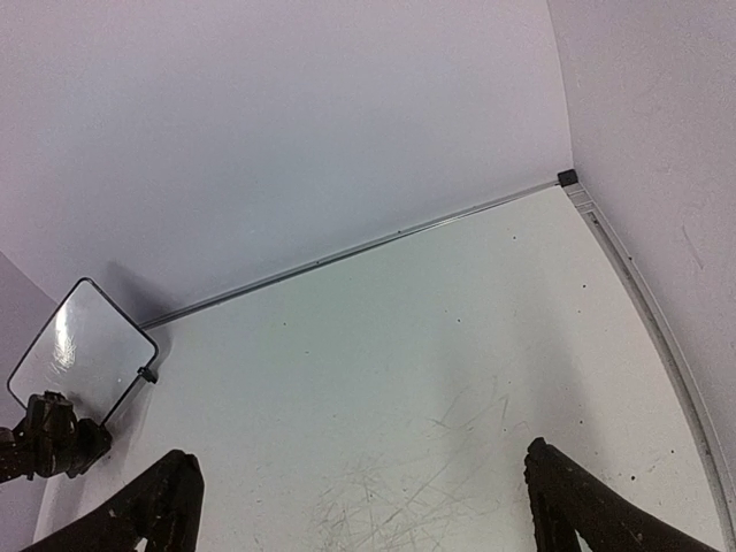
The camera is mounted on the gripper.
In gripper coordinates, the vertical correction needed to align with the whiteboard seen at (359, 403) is 25.3 centimetres down.
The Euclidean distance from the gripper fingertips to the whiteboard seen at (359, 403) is 37.9 centimetres.
